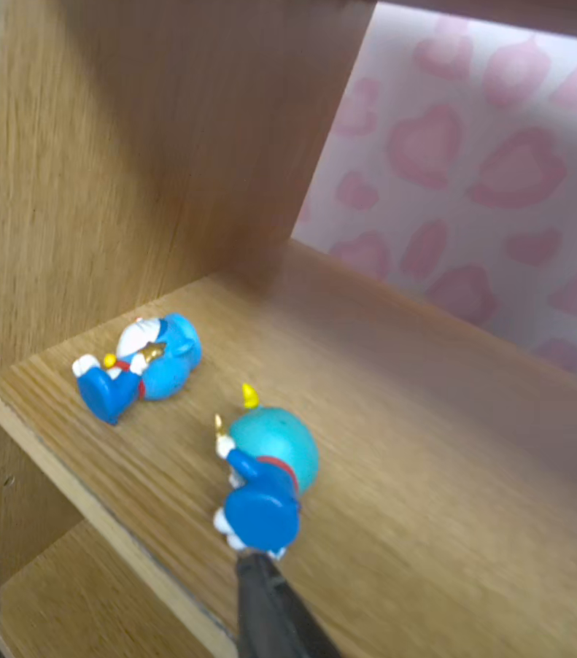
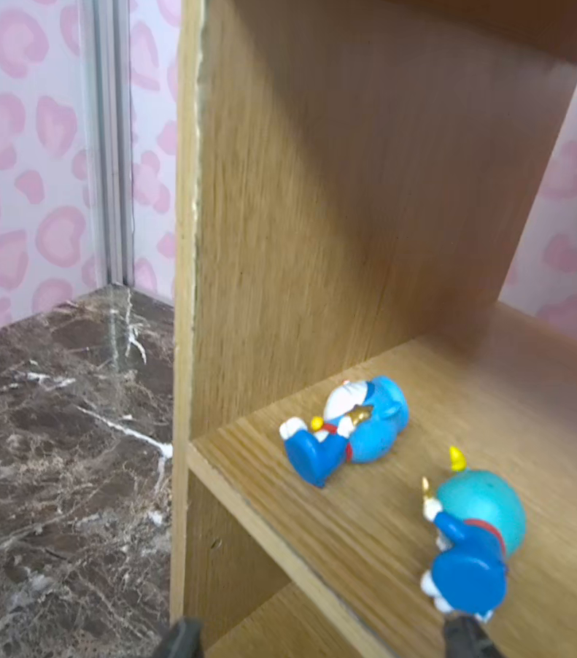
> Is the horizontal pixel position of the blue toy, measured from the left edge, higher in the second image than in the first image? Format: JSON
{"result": "yes"}
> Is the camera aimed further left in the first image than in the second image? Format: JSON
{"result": "no"}
